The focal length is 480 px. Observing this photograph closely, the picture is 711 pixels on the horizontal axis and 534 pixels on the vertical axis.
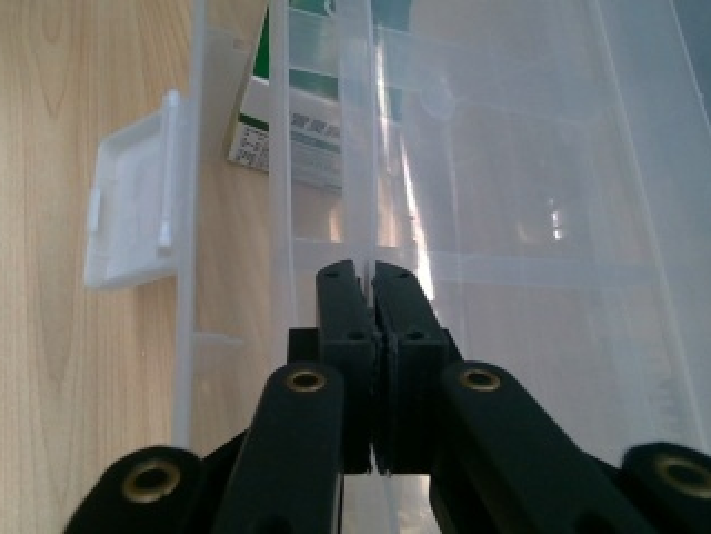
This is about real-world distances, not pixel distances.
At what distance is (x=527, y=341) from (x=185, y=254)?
6.19 inches

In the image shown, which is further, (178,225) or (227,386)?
(227,386)

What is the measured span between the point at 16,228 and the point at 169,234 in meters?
0.121

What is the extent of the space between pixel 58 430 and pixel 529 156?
264 millimetres

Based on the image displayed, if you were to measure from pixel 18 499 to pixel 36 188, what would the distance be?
0.481 feet

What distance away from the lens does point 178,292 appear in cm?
23.2

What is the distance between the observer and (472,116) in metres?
0.248

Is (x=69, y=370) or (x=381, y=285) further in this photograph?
(x=69, y=370)

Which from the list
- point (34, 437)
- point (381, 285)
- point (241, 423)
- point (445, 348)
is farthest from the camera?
point (241, 423)

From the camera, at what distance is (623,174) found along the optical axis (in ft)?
0.900

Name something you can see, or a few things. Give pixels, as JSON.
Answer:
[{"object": "wall", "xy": [365, 279]}]

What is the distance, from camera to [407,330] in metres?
0.086

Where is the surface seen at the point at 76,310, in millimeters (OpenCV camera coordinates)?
(-136, 21, 226)

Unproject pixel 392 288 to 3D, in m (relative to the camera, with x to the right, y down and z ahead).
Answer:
(0.008, 0.005, 0.107)

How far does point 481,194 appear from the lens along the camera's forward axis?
24.0 cm

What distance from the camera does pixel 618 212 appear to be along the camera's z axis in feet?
0.883

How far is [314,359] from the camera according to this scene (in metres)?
0.090

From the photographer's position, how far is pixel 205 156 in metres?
0.277
